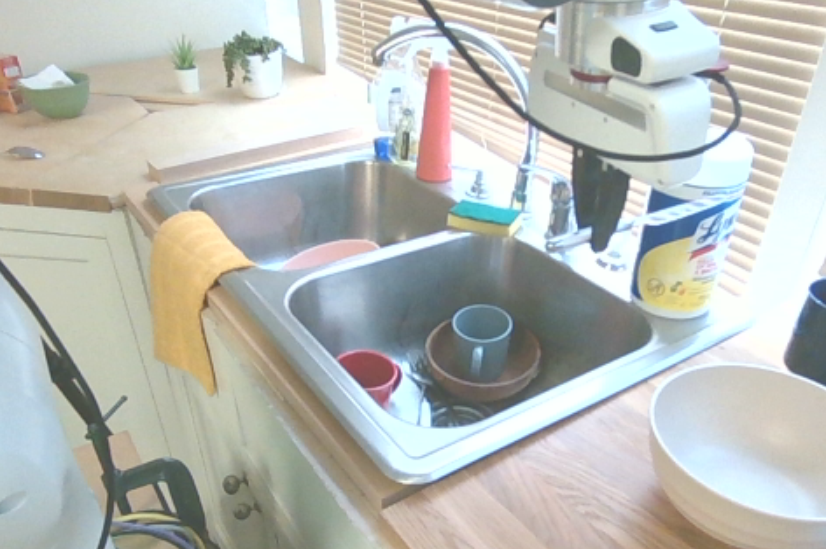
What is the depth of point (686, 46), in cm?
47.6
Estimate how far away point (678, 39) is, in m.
0.480
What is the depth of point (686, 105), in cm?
49.0
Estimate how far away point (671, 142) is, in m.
0.497
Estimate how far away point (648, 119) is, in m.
0.510
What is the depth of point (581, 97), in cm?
57.7
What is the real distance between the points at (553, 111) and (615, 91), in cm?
9.1
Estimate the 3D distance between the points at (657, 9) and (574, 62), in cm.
6.6
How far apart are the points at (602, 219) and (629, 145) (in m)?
0.090
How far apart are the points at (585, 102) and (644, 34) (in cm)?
9.2
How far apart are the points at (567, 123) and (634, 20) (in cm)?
11.9
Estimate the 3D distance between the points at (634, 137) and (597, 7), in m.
0.097
